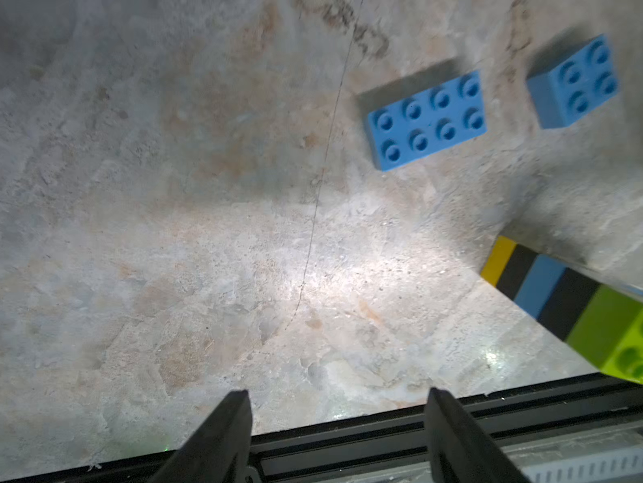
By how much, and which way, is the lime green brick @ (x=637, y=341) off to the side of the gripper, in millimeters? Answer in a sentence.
The side-to-side move that centers the gripper on the lime green brick @ (x=637, y=341) is 136 mm right.

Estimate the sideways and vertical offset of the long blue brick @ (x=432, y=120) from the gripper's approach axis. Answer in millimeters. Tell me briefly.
The gripper should go 53 mm right and 79 mm up.

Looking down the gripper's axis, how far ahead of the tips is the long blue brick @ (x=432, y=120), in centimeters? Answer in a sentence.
The fingertips would draw even with the long blue brick @ (x=432, y=120) after a forward move of 10.4 cm.

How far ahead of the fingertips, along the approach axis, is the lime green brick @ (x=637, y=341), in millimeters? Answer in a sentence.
The lime green brick @ (x=637, y=341) lies ahead of the gripper tips, along the gripper axis, by 29 mm.

